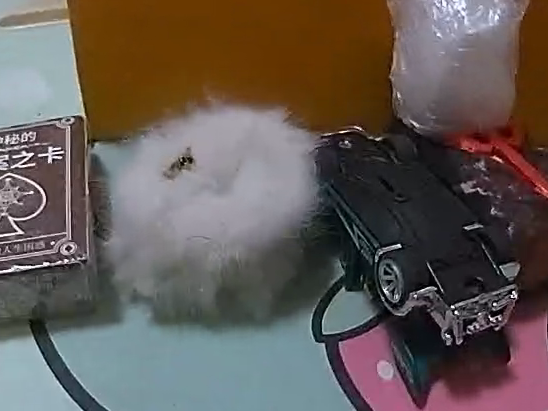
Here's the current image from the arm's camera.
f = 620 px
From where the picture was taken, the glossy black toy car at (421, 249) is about 0.123 metres away.
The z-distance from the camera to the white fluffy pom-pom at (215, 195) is 0.134 metres.
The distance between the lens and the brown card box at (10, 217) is 0.138 metres.
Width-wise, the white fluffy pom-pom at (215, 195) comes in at 0.044 metres.
